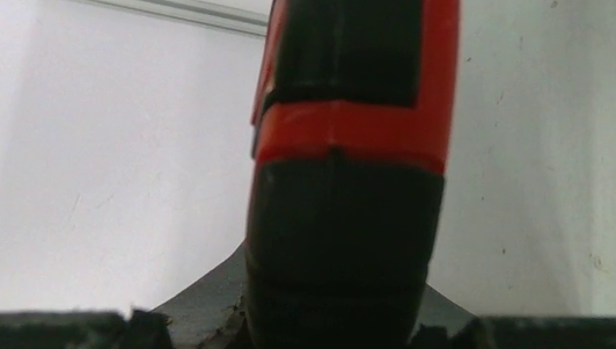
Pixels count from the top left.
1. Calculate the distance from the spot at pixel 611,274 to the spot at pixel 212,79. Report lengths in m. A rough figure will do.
~0.70 meters.
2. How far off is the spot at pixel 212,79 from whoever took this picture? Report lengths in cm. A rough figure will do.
~81 centimeters.
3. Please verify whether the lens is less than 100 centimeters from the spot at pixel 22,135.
Yes.
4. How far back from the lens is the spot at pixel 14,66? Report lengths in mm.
~741 millimeters.
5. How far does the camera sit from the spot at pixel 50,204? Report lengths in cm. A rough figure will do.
~72 centimeters.
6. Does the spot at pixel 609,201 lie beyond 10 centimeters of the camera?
Yes.
